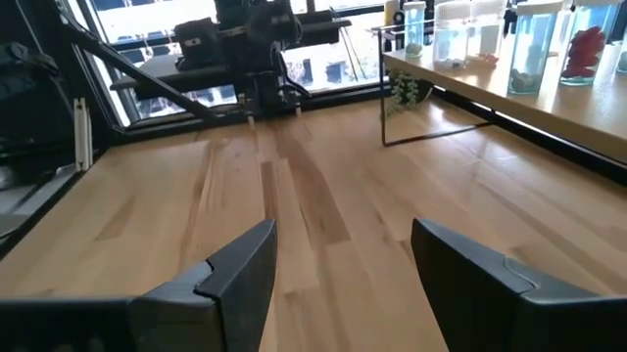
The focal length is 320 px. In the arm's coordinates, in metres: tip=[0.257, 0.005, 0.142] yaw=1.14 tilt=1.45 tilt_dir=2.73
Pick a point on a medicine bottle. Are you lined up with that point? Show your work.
Medicine bottle: at (598, 21)
Spot straight below the gripper: below the image
Error right in the image ~ 0.192 m
Error up in the image ~ 0.162 m
Image right, in the arm's axes = (cos(yaw), sin(yaw)) = (cos(1.14), sin(1.14)) = (0.418, 0.909)
Image up, in the arm's axes = (-sin(yaw), cos(yaw)) = (-0.909, 0.418)
Move = error right * image right + error up * image up = 0.192 * (0.418, 0.909) + 0.162 * (-0.909, 0.418) = (-0.067, 0.242) m
Target = tip + move = (0.257, 0.005) + (-0.067, 0.242) = (0.190, 0.247) m
Length of the move = sqrt((-0.067)**2 + 0.242**2) = 0.251 m
Lined up (within 0.02 m)? 0.251 >= 0.02, so no
